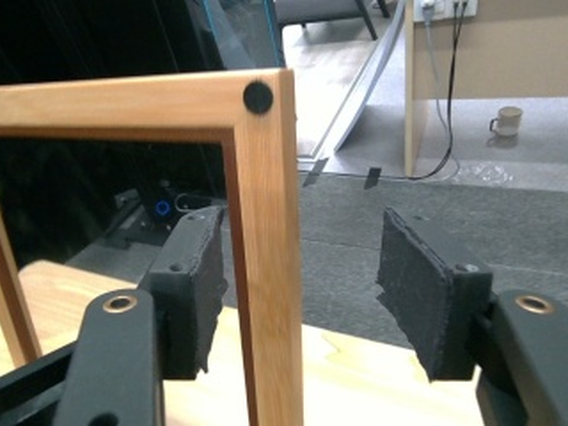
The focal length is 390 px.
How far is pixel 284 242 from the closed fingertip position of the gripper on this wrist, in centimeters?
2.1

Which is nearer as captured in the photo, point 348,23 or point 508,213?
point 508,213

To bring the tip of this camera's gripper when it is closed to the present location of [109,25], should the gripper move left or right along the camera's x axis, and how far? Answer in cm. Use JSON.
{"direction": "left", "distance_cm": 52.8}

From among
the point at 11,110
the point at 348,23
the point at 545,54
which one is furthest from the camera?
the point at 348,23

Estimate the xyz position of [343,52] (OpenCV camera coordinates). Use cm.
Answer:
(42.4, -115.7, 278.5)

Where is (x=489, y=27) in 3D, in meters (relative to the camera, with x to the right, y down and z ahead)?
(0.594, -0.539, 1.133)

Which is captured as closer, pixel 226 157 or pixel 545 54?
pixel 226 157

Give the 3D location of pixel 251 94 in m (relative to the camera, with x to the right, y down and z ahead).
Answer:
(-0.010, -0.037, 0.121)

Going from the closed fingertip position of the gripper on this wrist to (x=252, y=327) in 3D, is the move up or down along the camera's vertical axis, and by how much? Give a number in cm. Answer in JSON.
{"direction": "down", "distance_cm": 3.8}

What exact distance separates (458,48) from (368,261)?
718 mm

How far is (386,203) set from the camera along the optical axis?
57.95 inches

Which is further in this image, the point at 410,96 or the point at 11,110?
the point at 410,96

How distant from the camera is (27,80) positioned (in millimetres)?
1095

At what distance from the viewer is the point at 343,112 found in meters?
2.10

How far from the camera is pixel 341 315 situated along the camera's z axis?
1.14 metres

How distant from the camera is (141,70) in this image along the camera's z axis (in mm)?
1202

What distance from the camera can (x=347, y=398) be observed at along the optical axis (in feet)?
1.04

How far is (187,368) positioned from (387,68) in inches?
101.24

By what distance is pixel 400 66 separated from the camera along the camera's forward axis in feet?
7.75

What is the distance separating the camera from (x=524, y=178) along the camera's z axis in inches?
56.44

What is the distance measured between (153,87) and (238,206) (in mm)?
53

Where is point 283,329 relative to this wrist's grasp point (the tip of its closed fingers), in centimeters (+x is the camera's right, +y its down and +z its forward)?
(-0.5, 3.8, 3.4)

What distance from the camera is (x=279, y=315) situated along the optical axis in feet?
0.47

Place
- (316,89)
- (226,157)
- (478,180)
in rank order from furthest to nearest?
(316,89) → (478,180) → (226,157)

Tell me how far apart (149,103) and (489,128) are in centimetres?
186.3

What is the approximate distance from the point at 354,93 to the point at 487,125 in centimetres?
77.1

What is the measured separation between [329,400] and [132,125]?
272 mm
